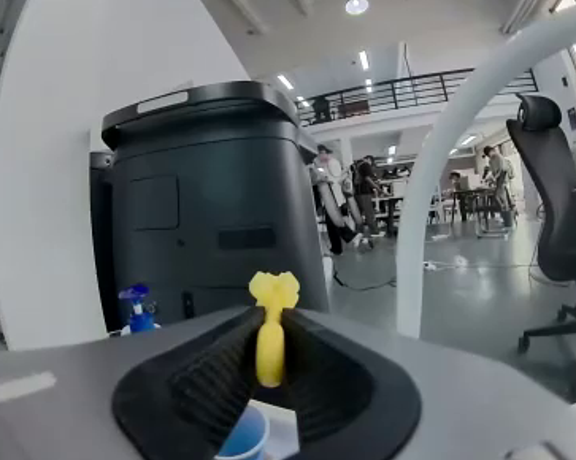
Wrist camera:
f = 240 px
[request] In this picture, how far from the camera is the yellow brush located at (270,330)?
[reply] 10.3 centimeters.
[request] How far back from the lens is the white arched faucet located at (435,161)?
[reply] 10.6 centimeters.
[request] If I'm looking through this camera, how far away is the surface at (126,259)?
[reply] 52.6 centimeters.
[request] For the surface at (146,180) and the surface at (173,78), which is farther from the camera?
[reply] The surface at (173,78).
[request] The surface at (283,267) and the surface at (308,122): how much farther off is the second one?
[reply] 473.3 centimeters.
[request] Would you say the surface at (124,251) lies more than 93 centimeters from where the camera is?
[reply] No.
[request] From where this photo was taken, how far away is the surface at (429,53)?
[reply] 397.7 centimeters.
